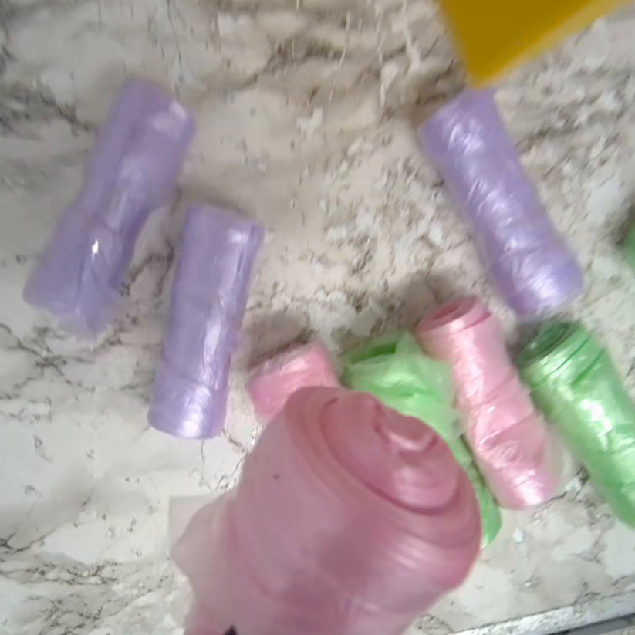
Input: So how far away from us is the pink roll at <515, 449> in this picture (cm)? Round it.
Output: Estimated at 25 cm.
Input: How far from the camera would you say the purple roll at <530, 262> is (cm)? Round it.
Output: About 24 cm from the camera.
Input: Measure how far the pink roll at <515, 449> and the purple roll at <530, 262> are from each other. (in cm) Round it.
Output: They're about 8 cm apart.
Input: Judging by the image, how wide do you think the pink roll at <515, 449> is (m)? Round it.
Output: 0.04 m, roughly.
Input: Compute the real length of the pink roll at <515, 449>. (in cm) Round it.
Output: 10 cm.
